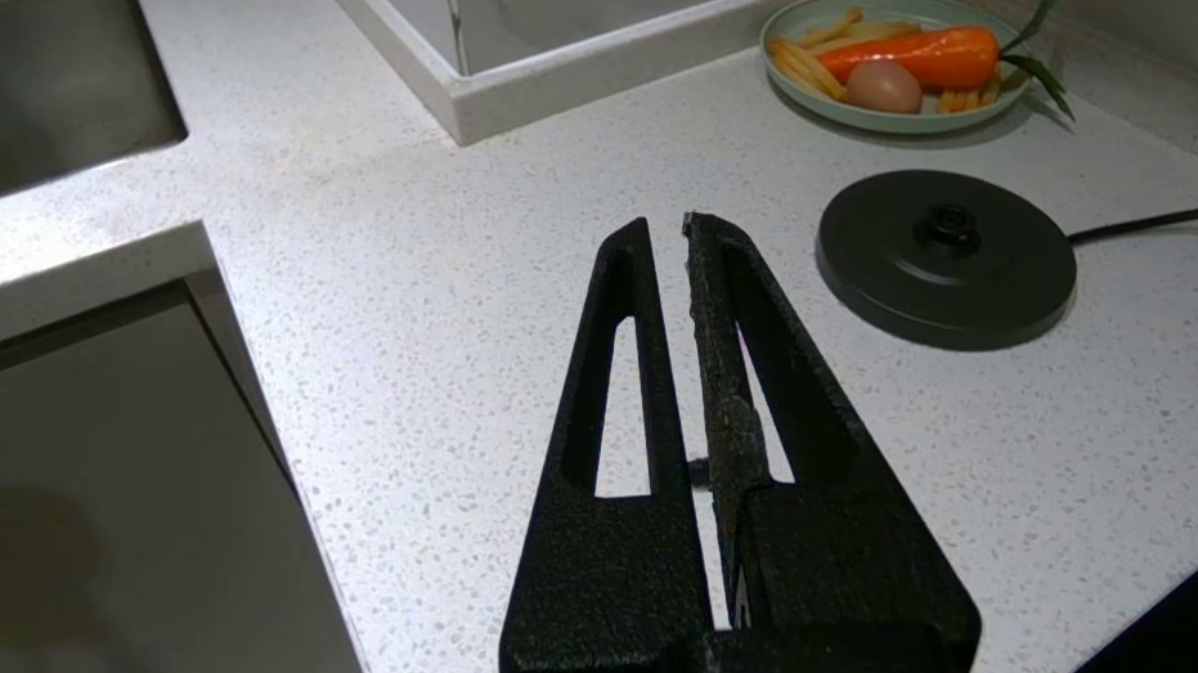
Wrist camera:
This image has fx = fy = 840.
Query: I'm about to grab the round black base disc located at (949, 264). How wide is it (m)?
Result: 0.133 m
